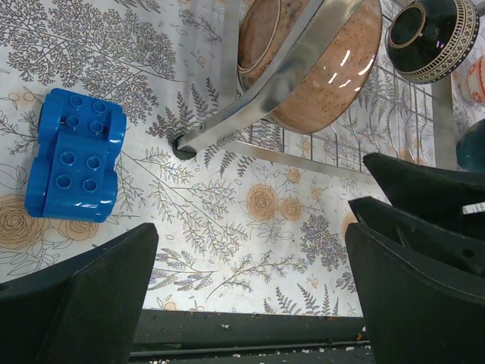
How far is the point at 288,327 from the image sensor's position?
351 mm

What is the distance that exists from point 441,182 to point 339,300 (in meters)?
0.205

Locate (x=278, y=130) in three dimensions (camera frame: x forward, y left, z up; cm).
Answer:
(37.4, -4.1, 5.9)

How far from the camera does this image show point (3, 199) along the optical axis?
234 millimetres

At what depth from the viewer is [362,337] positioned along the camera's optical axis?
16.27 inches

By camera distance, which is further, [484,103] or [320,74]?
[484,103]

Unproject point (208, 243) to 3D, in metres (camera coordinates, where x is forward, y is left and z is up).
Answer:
(0.311, 0.032, -0.059)

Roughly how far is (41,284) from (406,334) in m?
0.095

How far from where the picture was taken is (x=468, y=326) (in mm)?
62

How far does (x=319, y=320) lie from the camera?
378mm

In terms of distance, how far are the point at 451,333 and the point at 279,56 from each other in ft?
0.480

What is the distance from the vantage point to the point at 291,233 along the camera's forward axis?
365 mm

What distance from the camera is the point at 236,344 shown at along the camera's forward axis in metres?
0.316

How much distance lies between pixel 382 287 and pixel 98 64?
0.277 metres

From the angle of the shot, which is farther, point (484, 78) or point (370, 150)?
point (484, 78)

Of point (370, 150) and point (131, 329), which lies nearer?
point (131, 329)

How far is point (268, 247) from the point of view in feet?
1.137
